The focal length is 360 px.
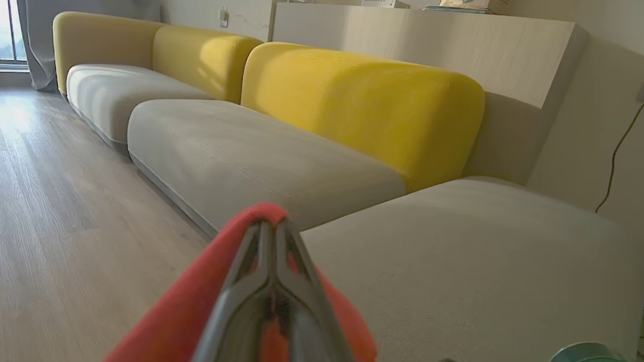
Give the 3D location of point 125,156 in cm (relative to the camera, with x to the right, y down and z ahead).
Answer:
(-99.3, -12.6, 169.7)

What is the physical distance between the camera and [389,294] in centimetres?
53.4

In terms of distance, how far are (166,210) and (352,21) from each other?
46.69 inches

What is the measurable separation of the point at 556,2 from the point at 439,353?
4.689 ft

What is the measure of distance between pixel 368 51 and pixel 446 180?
720 mm

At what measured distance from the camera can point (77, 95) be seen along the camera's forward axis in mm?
1945

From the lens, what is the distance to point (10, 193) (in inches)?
47.70

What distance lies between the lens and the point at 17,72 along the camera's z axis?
8.495 ft

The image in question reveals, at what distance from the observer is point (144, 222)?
121.5 cm

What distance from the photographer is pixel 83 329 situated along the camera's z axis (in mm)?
756

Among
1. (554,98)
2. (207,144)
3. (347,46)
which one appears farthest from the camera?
(347,46)

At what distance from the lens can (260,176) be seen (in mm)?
944

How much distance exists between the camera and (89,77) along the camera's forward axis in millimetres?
1879

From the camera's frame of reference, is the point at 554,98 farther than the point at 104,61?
No

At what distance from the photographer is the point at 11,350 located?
0.663 meters

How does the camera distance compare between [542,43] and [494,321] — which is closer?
[494,321]

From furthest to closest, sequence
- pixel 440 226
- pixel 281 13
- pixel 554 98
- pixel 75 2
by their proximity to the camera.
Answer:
pixel 75 2
pixel 281 13
pixel 554 98
pixel 440 226

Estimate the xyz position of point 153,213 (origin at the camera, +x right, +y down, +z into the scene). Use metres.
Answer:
(-0.632, 0.122, 1.272)

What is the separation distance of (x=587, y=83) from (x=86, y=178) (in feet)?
6.483

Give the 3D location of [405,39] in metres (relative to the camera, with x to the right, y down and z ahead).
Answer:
(0.338, -0.581, 1.510)

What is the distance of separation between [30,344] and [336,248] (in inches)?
27.55

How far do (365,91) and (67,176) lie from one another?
1287 millimetres

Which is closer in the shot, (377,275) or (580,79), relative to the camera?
(377,275)
